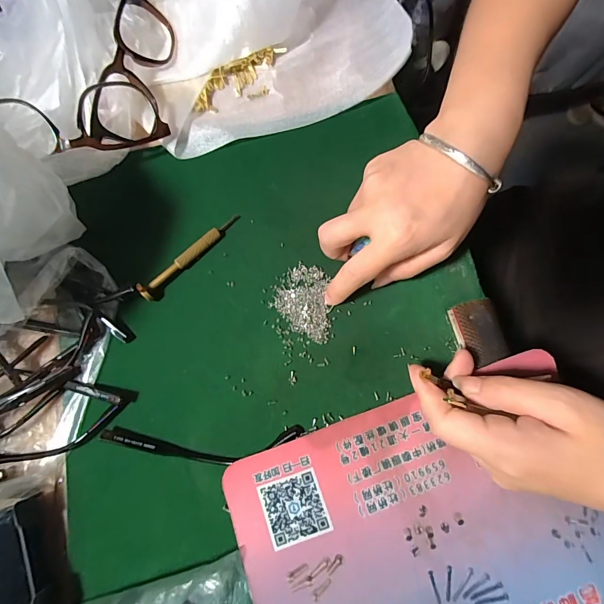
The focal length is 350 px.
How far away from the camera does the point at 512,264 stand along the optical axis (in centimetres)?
36.7

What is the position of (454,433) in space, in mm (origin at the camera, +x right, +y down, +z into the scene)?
(82, 70, 186)

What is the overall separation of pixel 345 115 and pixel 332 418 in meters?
0.253

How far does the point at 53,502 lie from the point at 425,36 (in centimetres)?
146.8

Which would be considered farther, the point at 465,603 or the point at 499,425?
the point at 465,603

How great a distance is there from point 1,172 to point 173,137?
0.133m

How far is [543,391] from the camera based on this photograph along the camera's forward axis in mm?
180

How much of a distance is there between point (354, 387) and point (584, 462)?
0.413ft

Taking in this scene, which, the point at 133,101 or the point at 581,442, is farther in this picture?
the point at 133,101

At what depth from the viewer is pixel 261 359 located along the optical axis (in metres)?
0.253

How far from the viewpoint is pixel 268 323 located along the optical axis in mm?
259

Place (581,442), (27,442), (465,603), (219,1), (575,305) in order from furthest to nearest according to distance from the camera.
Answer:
(575,305), (219,1), (27,442), (465,603), (581,442)

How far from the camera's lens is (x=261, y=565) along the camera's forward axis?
0.705ft

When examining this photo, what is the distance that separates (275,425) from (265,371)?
1.47 inches

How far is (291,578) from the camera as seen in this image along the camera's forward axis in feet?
0.700

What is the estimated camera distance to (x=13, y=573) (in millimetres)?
202

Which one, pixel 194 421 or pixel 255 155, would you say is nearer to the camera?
pixel 194 421

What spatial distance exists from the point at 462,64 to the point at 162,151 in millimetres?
238

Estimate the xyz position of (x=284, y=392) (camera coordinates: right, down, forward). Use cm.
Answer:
(-1.2, 6.4, 24.6)

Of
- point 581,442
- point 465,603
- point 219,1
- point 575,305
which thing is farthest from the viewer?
point 575,305

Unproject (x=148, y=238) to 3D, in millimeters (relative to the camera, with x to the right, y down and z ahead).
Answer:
(-123, -51, 280)

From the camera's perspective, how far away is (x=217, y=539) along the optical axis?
220 millimetres

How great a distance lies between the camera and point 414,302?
26.0 cm
